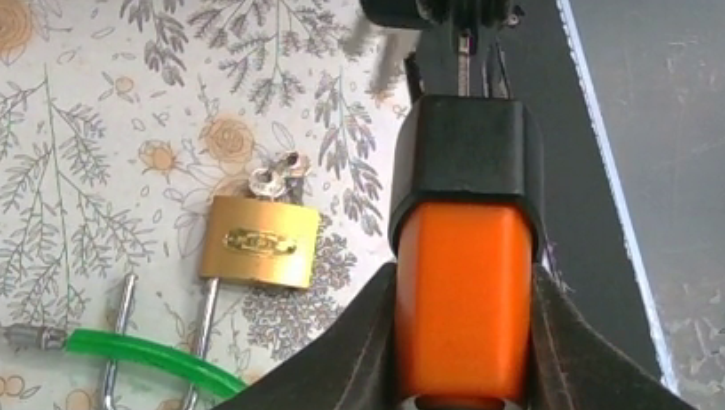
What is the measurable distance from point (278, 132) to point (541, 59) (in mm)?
192

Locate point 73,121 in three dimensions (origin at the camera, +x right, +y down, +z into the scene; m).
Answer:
(-0.153, -0.045, 0.437)

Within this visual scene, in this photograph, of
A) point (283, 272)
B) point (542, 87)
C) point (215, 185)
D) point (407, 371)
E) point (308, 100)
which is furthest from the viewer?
point (542, 87)

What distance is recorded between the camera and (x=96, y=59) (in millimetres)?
453

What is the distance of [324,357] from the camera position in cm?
9.8

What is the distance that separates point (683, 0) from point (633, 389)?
0.575 meters

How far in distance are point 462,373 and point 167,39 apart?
41.0cm

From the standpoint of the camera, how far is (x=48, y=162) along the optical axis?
427mm

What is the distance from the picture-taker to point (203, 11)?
478 millimetres

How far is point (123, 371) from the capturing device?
0.398 metres

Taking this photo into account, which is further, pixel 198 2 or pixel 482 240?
pixel 198 2

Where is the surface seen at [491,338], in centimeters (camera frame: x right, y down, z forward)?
(1.6, 1.7, 9.6)

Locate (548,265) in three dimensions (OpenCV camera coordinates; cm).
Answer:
(11.7, 3.8, 46.8)

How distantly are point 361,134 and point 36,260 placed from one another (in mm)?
188

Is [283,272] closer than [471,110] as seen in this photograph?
No

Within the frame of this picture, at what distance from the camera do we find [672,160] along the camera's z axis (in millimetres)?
518

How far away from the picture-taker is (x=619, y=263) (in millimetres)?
478

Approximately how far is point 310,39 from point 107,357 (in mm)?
222

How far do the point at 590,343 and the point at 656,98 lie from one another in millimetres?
484

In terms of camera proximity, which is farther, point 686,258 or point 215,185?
point 686,258

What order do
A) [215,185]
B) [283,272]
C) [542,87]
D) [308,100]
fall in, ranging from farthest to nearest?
1. [542,87]
2. [308,100]
3. [215,185]
4. [283,272]

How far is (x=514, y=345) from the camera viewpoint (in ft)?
0.317

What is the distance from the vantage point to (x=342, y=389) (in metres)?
0.087
